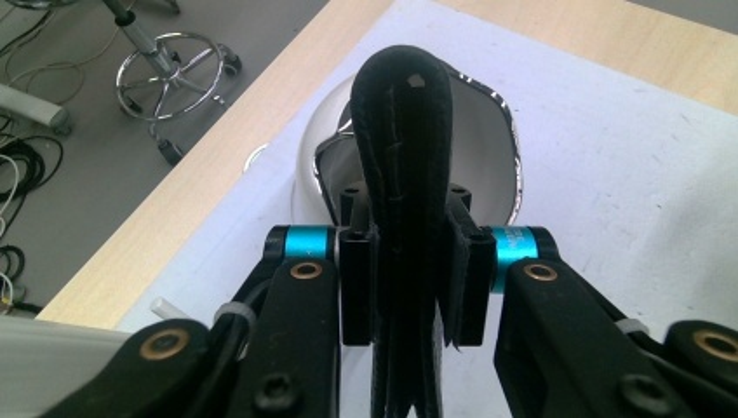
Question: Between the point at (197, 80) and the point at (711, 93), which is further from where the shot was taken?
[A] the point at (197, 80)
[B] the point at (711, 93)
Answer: [A]

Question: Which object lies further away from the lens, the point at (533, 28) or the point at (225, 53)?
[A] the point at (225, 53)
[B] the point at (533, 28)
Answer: [A]

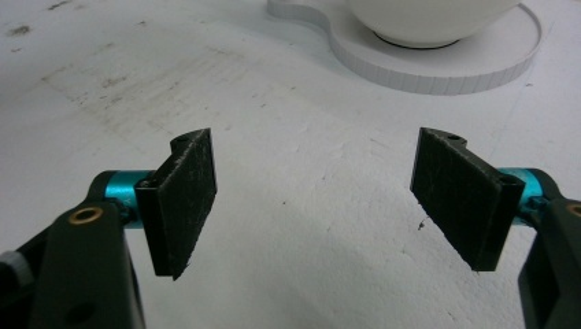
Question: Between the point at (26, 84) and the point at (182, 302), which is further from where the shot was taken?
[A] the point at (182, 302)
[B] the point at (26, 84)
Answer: [B]

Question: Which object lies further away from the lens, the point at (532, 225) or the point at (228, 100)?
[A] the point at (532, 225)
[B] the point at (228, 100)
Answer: [B]

